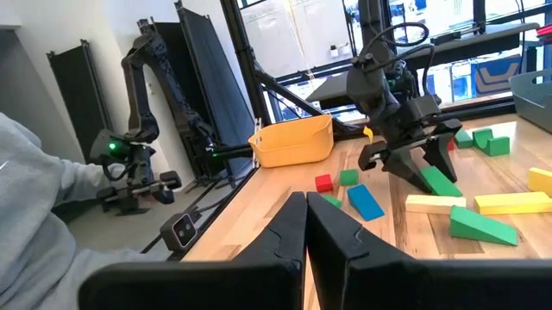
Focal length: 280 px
1. Could you figure out which of the narrow yellow wooden bar block at <423, 203> and the green block at <474, 226> is farther away?
Options: the narrow yellow wooden bar block | the green block
the narrow yellow wooden bar block
2. 0.014m of clearance, enough for the green block at <474, 226>?
Options: Yes | No
No
3. If you stretched a string from the green block at <474, 226> straight to the narrow yellow wooden bar block at <423, 203>, how long would it be?
Options: 0.009m | 0.038m | 0.019m | 0.075m
0.075m
